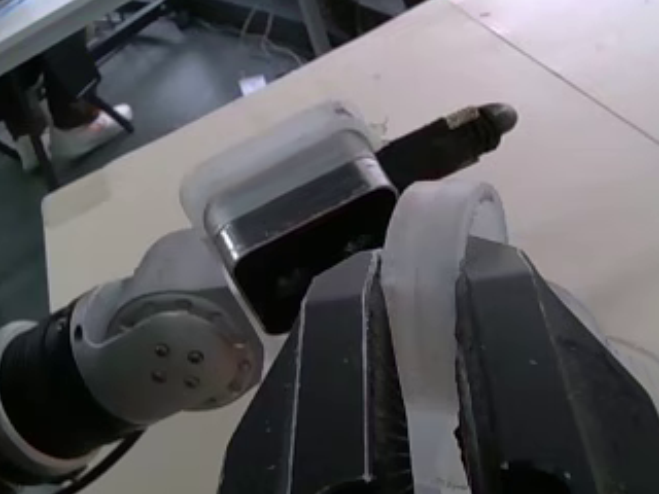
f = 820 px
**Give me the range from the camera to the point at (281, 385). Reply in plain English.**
0.08 metres.

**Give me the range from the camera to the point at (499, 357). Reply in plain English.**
0.07 metres.

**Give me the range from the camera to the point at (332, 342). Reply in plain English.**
0.08 metres.

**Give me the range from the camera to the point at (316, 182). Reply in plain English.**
0.19 metres.

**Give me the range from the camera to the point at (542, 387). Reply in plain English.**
0.07 metres.

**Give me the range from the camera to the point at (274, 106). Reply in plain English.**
0.69 metres.

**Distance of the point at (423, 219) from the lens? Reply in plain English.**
It's roughly 0.10 metres from the lens.

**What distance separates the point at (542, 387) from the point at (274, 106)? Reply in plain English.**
They're about 0.64 metres apart.

